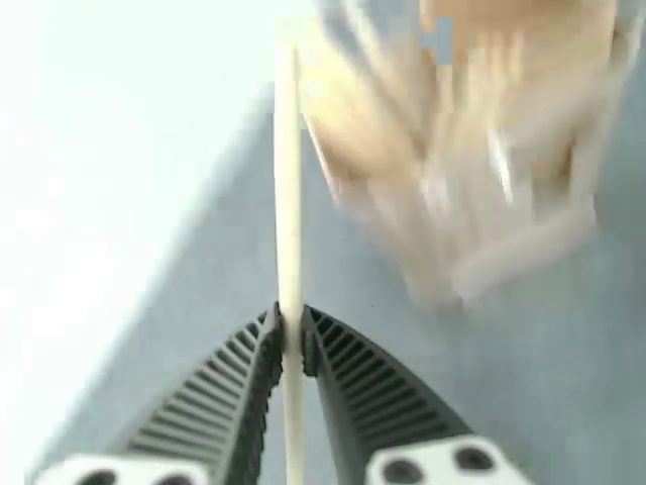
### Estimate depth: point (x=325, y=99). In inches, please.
About 8.9 in

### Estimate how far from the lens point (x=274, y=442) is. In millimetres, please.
About 358 mm

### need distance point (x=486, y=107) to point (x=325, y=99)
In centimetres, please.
About 7.6 cm

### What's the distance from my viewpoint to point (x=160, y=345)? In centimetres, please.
About 44.7 cm

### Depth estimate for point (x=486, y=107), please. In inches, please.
About 7.6 in

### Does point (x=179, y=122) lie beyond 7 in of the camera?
Yep

